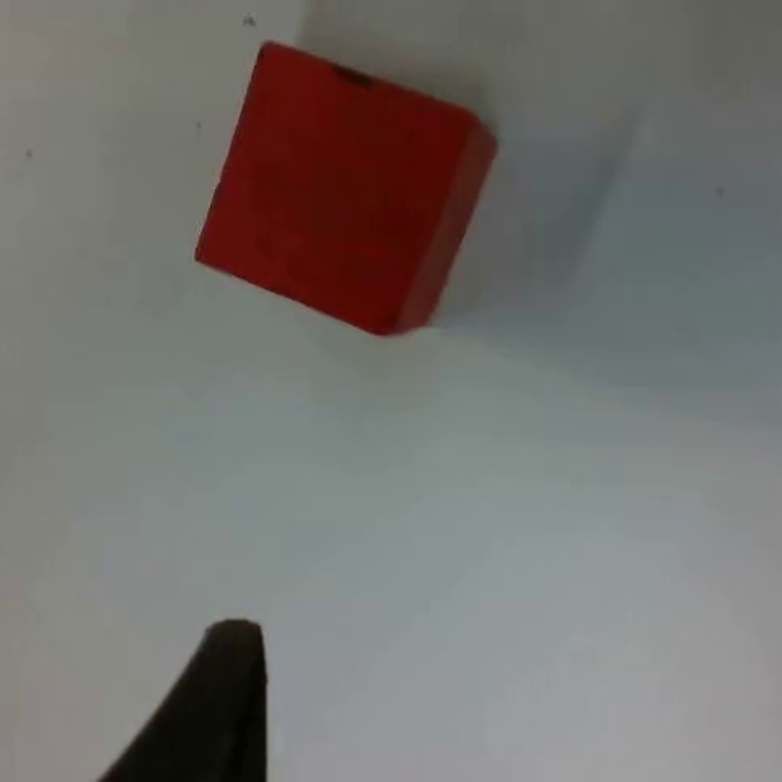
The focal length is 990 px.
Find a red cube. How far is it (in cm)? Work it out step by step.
Pixel: (354, 175)
Edges: (307, 304), (385, 81)
Size in the image = √((385 − 307)² + (304 − 81)²) = 236 px
True size ≈ 4.9 cm
Distance from the camera = focal length × true size / size in the image = 990 × 4.9 / 236 = 20.6 cm
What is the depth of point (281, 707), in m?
0.28
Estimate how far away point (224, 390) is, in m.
0.28
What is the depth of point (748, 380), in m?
0.24
